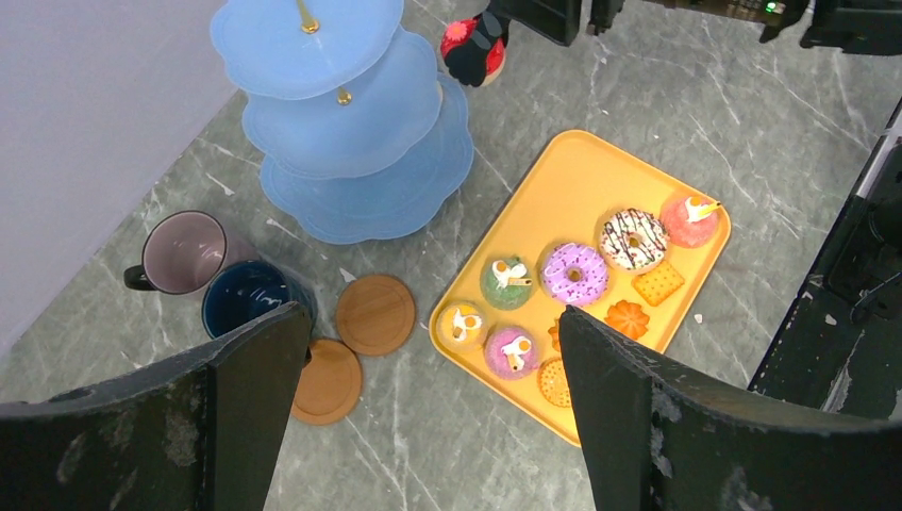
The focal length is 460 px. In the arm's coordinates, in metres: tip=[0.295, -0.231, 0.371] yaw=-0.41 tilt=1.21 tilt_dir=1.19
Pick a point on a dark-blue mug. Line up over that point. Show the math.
Dark-blue mug: pixel (252, 286)
Where the gripper would land: (471, 382)
Error right in the picture ≈ -0.230 m
Error up in the picture ≈ 0.093 m
Picture right, in the arm's axes = (cos(yaw), sin(yaw)) = (cos(-0.41), sin(-0.41)) = (0.917, -0.399)
Picture up, in the arm's axes = (-sin(yaw), cos(yaw)) = (0.399, 0.917)
Move = error right × picture right + error up × picture up = -0.230 × (0.917, -0.399) + 0.093 × (0.399, 0.917) = (-0.174, 0.177) m
Goal = tip + move = (0.295, -0.231) + (-0.174, 0.177) = (0.121, -0.054) m
Length of the move = √((-0.174)² + 0.177²) = 0.248 m
Lined up before moving (within 0.02 m)? 0.248 ≥ 0.02, so no
